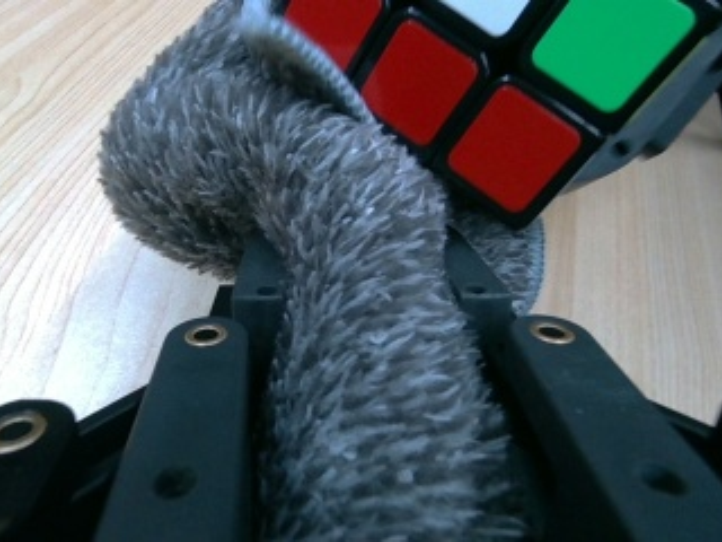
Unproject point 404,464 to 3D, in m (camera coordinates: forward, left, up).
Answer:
(0.061, -0.005, -0.024)

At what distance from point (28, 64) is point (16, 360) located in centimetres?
16.5

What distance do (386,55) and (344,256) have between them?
45mm

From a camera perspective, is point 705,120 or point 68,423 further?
point 705,120

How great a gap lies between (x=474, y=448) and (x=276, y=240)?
5.1 cm

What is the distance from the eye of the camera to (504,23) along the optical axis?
3.55 inches

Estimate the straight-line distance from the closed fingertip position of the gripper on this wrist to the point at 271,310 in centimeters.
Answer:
3.4

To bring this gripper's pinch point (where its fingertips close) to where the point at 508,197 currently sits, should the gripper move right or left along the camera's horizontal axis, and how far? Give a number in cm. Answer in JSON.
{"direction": "right", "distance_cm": 3.1}

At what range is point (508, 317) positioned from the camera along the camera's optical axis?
8.7cm

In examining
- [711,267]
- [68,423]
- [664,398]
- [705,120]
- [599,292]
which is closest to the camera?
[68,423]

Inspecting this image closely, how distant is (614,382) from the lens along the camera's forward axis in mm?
68

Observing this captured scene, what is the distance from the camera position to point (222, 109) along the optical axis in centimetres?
9.2

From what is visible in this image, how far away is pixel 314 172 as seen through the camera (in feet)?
0.276

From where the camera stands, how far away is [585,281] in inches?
8.37

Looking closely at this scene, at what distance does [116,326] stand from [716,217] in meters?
0.273

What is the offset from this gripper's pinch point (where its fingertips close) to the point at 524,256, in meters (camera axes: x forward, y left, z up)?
(0.002, -0.037, 0.005)

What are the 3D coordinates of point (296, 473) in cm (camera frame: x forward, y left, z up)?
(6.4, 0.9, -2.6)

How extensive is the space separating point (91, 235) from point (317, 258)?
0.141m

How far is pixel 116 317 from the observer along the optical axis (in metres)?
0.164

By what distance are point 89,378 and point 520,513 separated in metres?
0.139

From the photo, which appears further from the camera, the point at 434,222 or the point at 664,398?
the point at 664,398

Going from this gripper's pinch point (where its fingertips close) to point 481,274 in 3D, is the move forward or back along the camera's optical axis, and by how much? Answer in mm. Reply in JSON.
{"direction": "back", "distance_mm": 18}

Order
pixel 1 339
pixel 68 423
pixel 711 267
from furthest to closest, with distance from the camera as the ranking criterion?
pixel 711 267 > pixel 1 339 > pixel 68 423

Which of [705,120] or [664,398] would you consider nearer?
[664,398]

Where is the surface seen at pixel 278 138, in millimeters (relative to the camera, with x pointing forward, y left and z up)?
(88, 15, 24)

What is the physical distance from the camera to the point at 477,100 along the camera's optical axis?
9.7 cm

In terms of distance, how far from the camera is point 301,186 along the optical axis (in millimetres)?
85
